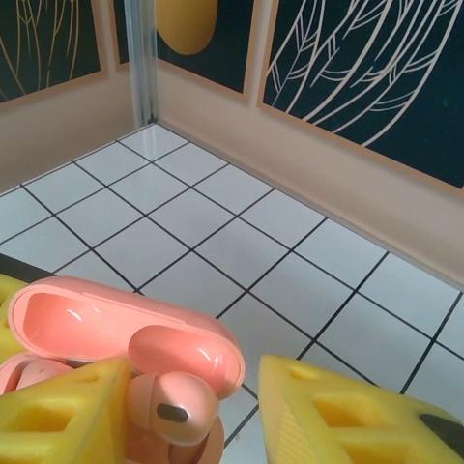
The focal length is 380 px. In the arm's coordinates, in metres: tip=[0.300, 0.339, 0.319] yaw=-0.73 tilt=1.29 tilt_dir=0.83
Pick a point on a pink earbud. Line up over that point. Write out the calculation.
Pink earbud: pixel (168, 400)
Going straight down, the gripper lands at: (194, 376)
Gap right in the image ~ -0.006 m
Gap up in the image ~ -0.008 m
Image right, in the arm's axes = (cos(yaw), sin(yaw)) = (cos(-0.73), sin(-0.73)) = (0.745, -0.667)
Image up, in the arm's axes = (-sin(yaw), cos(yaw)) = (0.667, 0.745)
Move = gap right * image right + gap up * image up = -0.006 * (0.745, -0.667) + (-0.008) * (0.667, 0.745) = (-0.010, -0.002) m
New position = tip + move = (0.300, 0.339) + (-0.010, -0.002) = (0.290, 0.337) m
Distance to move = sqrt((-0.010)**2 + (-0.002)**2) = 0.010 m
Lined up to begin with (within 0.02 m)? 0.010 < 0.02, so yes
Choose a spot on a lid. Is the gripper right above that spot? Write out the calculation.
Lid: pixel (120, 330)
Going straight down, the gripper lands at: (194, 376)
Gap right in the image ~ -0.019 m
Gap up in the image ~ 0.009 m
Image right, in the arm's axes = (cos(yaw), sin(yaw)) = (cos(-0.73), sin(-0.73)) = (0.745, -0.667)
Image up, in the arm's axes = (-sin(yaw), cos(yaw)) = (0.667, 0.745)
Move = gap right * image right + gap up * image up = -0.019 * (0.745, -0.667) + 0.009 * (0.667, 0.745) = (-0.008, 0.019) m
New position = tip + move = (0.300, 0.339) + (-0.008, 0.019) = (0.292, 0.358) m
Distance to move = sqrt((-0.008)**2 + 0.019**2) = 0.021 m
Lined up (within 0.02 m)? 0.021 >= 0.02, so no
